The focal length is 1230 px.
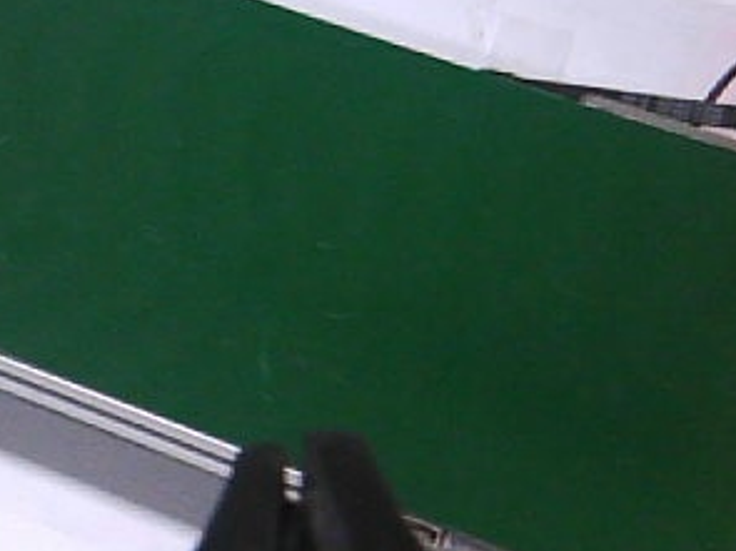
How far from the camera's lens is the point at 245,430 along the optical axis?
0.319 m

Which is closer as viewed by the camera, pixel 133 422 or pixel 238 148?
pixel 133 422

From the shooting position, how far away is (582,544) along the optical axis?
0.314m

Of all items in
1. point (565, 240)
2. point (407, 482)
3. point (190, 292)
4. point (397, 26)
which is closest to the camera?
point (407, 482)

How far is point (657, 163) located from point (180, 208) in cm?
14.5

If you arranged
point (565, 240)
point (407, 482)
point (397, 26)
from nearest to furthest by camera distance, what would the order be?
point (407, 482) < point (565, 240) < point (397, 26)

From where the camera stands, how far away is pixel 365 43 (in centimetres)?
39.0

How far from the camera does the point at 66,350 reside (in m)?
0.324

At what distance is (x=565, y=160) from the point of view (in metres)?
0.375

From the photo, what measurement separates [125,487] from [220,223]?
0.299 feet

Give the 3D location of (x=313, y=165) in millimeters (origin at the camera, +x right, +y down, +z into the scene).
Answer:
(-16, -33, 364)

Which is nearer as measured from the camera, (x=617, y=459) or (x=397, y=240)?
(x=617, y=459)

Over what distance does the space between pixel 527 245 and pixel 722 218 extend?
2.35 inches

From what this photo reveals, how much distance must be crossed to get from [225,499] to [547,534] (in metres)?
0.226

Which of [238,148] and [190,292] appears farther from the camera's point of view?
[238,148]

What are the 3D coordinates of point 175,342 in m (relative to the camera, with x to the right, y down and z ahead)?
(-0.052, 0.018, 0.329)

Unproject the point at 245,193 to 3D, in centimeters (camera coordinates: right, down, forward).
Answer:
(-3.6, -2.4, 35.7)

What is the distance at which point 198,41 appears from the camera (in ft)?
1.259

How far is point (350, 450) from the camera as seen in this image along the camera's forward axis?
0.109 meters

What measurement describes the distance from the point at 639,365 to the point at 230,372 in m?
0.111

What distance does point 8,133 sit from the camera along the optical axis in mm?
358

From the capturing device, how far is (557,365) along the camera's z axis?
0.339 m
